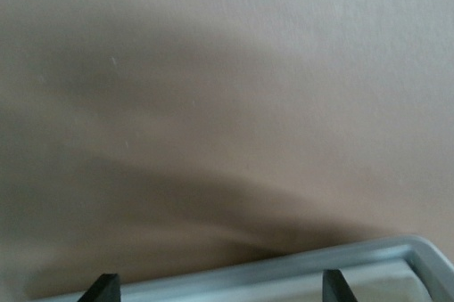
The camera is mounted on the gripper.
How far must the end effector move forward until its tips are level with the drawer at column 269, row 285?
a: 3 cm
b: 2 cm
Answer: a
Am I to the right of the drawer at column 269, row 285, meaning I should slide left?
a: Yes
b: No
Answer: b
